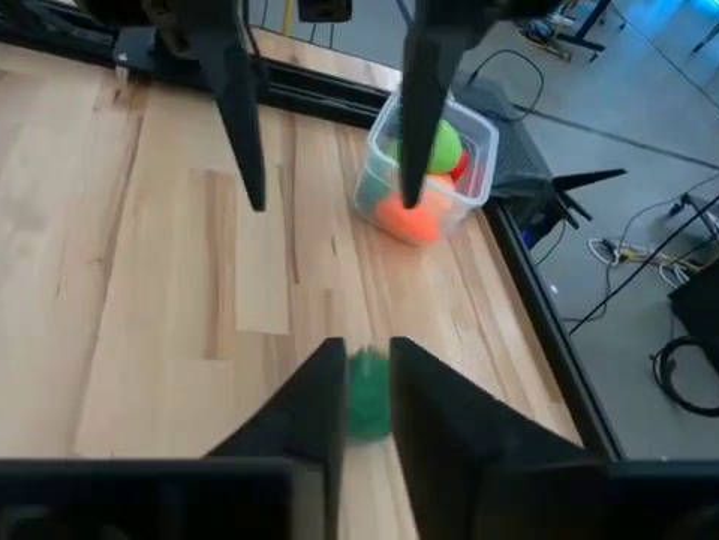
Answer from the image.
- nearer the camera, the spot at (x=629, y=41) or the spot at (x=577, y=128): the spot at (x=577, y=128)
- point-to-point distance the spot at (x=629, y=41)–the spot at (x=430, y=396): 588.2cm
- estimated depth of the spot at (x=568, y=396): 44.4cm
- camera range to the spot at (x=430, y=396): 7.7cm
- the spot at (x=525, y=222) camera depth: 63.9cm
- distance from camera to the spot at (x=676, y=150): 358.0cm
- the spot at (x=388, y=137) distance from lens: 50.3cm
